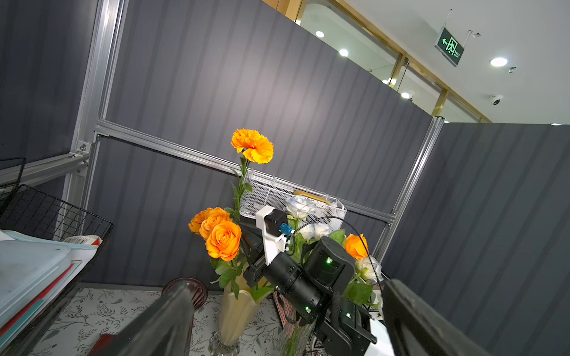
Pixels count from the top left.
Q: With a dark bar growing down from the image's top, would the orange rose at (222,242) stay uncovered longer than the small marigold at (248,140)?
A: yes
Q: To close the sideways distance to the small marigold at (248,140), should the arm shift right or left as seen by the wrist camera?
A: left
